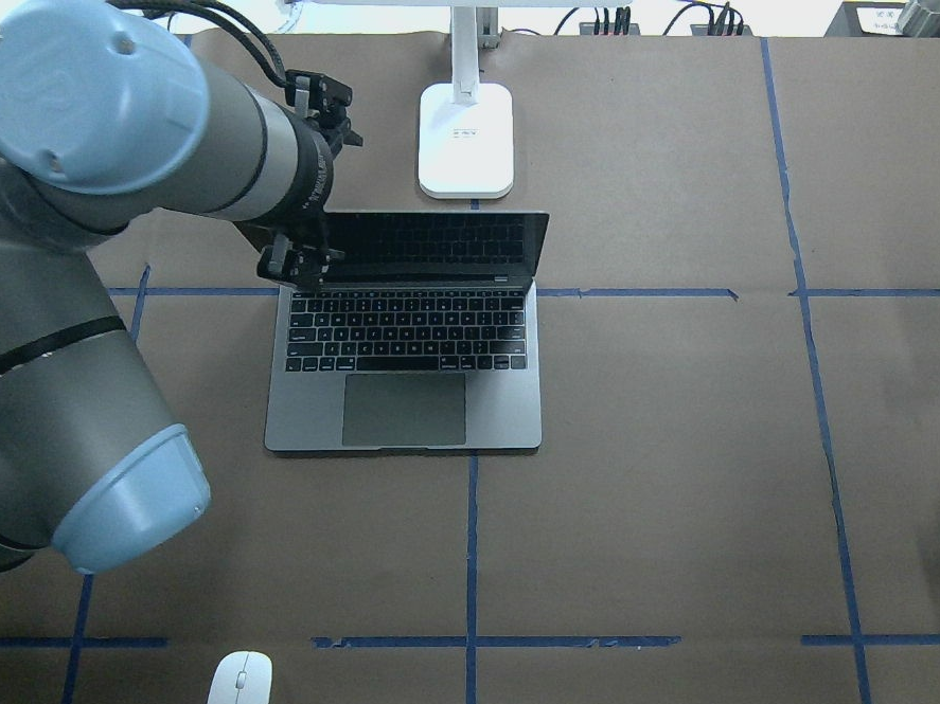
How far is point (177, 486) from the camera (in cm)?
36.2
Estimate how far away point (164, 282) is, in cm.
89.8
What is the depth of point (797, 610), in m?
0.770
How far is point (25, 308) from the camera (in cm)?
33.3
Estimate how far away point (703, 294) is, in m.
0.898
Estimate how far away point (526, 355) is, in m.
0.862
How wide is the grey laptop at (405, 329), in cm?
31.0
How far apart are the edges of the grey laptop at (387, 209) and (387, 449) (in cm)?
29.7
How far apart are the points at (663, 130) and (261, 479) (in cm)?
67.6
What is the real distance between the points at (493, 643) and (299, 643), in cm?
19.8
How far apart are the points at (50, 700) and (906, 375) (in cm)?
98.3
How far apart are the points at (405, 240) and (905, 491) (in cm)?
63.6
